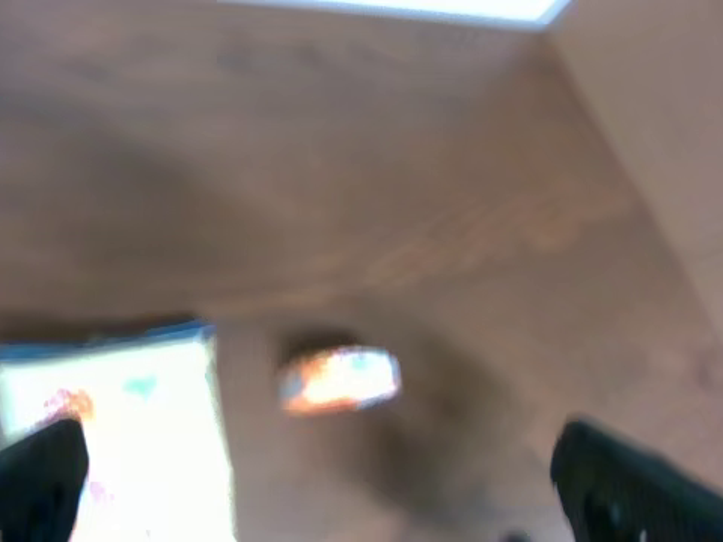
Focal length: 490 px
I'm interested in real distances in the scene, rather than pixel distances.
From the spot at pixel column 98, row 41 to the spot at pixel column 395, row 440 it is 42 cm.
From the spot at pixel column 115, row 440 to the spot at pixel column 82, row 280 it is 12 cm.
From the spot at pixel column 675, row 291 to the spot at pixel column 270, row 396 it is 58 cm.
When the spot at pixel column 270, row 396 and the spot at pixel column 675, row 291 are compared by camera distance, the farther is the spot at pixel column 675, row 291.
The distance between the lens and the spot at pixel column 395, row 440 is 40 cm.
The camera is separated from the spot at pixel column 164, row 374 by 30 cm.
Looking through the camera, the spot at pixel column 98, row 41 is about 40 cm away.
